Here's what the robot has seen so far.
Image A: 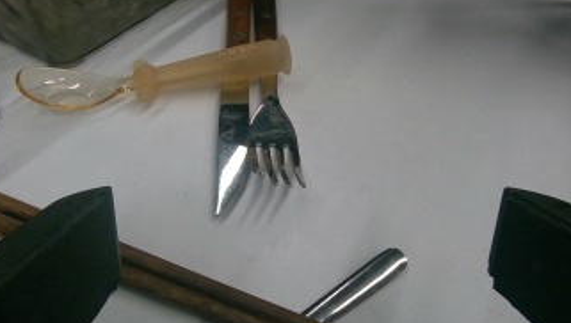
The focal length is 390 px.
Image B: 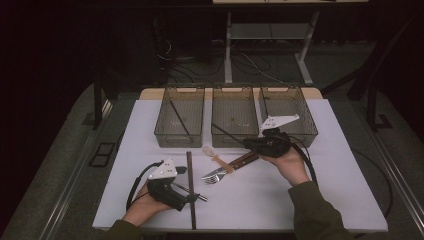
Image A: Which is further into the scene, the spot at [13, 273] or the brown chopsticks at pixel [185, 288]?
the brown chopsticks at pixel [185, 288]

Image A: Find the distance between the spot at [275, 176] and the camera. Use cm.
16.8 centimeters

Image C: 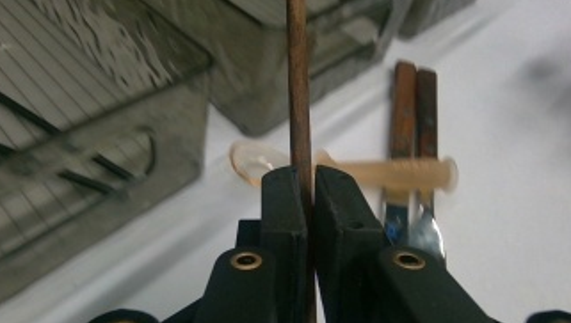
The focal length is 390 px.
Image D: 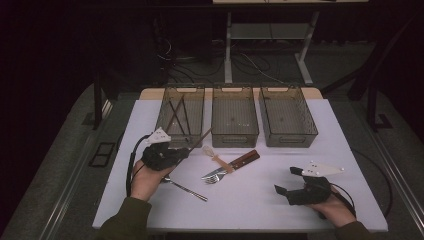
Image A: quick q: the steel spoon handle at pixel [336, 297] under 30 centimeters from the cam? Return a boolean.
true

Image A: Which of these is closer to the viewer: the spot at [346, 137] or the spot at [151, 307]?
the spot at [151, 307]

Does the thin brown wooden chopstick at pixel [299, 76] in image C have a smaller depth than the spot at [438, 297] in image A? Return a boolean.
true

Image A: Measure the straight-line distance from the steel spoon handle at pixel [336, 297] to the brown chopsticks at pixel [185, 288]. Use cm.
5.3 centimeters

